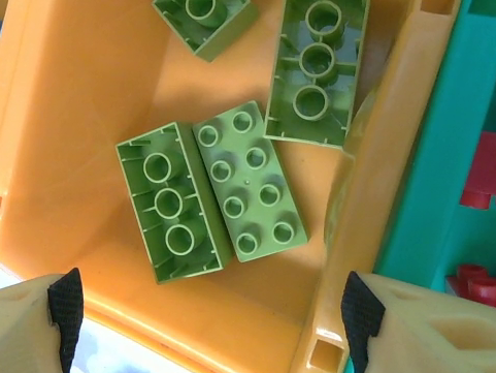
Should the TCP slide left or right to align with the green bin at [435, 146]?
right

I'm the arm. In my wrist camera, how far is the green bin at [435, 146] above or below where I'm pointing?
3.2cm up

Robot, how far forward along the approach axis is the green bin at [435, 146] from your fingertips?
1.2cm

